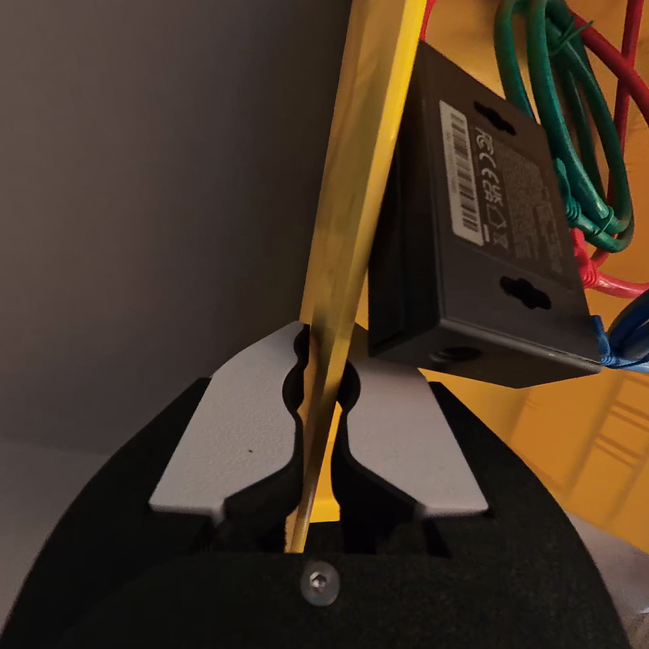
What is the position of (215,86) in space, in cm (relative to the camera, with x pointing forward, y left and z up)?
(15.6, 4.8, 10.3)

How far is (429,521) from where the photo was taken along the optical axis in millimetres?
60

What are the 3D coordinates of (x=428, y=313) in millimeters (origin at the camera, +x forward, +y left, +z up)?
(66, -20, 2)

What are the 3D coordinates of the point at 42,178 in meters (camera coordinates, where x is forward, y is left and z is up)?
(0.148, 0.120, 0.061)

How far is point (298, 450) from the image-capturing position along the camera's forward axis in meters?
0.072

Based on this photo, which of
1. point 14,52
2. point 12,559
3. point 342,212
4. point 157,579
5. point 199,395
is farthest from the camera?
point 12,559

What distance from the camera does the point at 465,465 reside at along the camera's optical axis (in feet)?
0.229

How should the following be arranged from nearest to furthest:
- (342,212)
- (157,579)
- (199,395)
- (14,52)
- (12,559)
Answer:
1. (157,579)
2. (199,395)
3. (342,212)
4. (14,52)
5. (12,559)

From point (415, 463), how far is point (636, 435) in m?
0.202

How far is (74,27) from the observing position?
139 millimetres

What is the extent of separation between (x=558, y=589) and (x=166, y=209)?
0.184 metres

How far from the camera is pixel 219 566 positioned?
4.9 centimetres

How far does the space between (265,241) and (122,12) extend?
0.330 ft

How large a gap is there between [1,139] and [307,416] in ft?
0.543

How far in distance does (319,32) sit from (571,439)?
0.273 m

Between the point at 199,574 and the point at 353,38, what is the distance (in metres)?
0.172

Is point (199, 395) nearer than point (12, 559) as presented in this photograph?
Yes

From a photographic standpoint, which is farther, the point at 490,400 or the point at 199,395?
the point at 490,400

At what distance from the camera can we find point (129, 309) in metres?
0.169

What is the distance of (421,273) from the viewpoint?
70 mm

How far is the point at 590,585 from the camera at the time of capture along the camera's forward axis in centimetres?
5.1

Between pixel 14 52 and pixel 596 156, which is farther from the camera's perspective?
pixel 596 156

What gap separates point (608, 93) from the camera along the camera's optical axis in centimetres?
19.9
